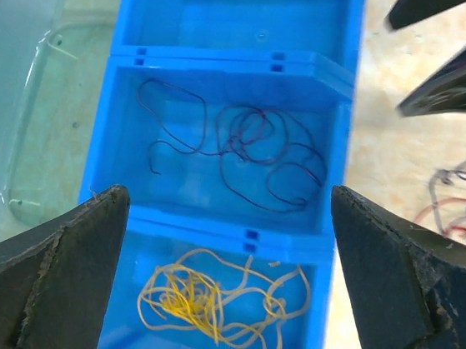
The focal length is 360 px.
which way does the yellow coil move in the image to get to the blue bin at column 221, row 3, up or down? Up
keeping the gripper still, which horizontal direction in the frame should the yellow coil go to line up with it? Right
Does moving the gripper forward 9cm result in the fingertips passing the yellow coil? Yes
